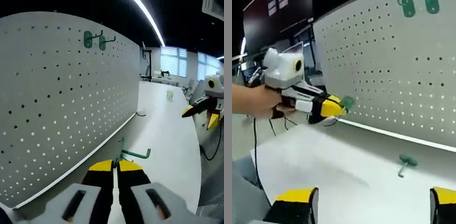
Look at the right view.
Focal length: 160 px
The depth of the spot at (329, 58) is 20.6 in.
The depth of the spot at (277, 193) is 12.5 in.
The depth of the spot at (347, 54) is 17.6 in.
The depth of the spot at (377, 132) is 18.6 in.
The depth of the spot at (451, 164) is 10.5 in.
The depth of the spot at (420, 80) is 12.0 in.
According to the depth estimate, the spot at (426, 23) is 9.6 in from the camera.
